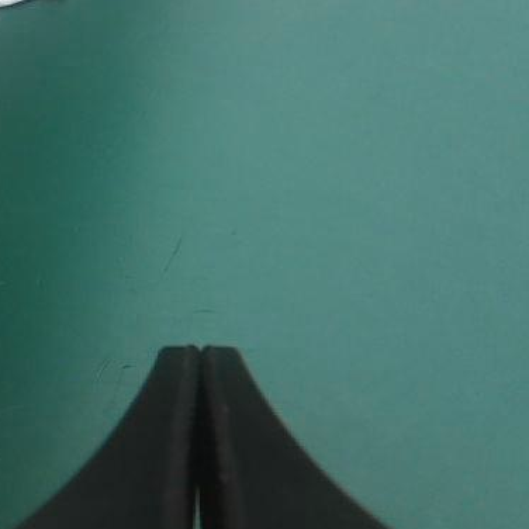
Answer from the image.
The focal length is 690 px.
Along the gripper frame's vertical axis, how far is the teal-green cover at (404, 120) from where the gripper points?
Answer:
down: 37 mm
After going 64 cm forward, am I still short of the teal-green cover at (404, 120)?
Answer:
nope
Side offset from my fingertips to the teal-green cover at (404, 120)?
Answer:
right: 144 mm
